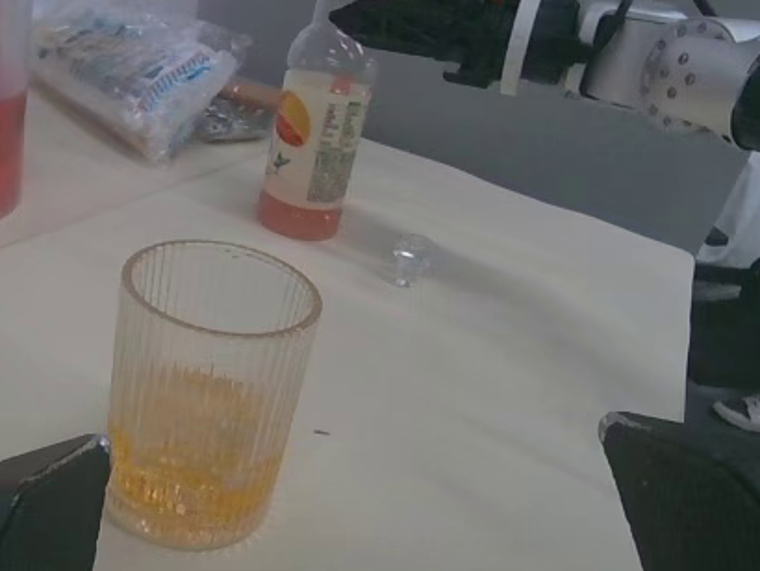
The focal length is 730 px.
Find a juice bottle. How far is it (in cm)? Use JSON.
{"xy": [330, 67], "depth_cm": 47.7}
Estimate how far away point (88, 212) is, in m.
0.493
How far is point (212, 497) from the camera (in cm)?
26.0
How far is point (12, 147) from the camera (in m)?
0.452
